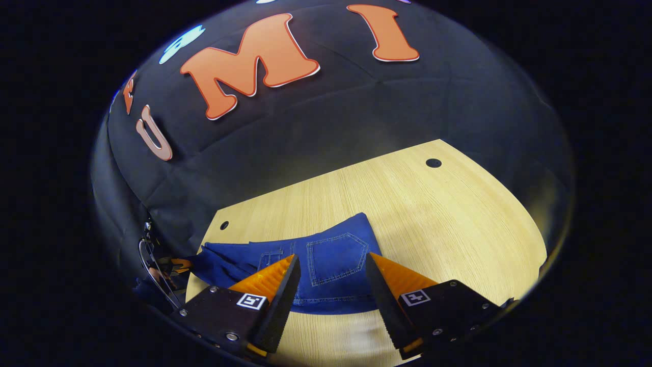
Seen from the camera, the spot at pixel (x=432, y=174) lies at a depth of 39.9cm.
Relative to the camera, the spot at pixel (x=220, y=212) is deeper than the spot at pixel (x=324, y=169) by 10.8cm.
The spot at pixel (x=422, y=122) has a depth from the camera of 44.0cm.
From the look of it, the spot at pixel (x=447, y=237) is 25.8cm from the camera.
The scene depth at the spot at pixel (x=181, y=221) is 64.5cm.
The spot at pixel (x=452, y=139) sits 48.2cm from the camera.
